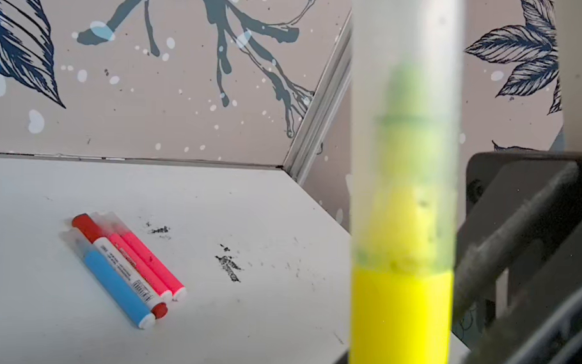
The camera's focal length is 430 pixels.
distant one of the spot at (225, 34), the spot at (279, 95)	spot at (279, 95)
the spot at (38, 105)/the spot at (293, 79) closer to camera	spot at (38, 105)
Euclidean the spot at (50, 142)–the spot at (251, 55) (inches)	12.1
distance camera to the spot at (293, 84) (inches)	33.5
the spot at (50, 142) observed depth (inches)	25.5
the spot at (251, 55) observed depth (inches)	30.2
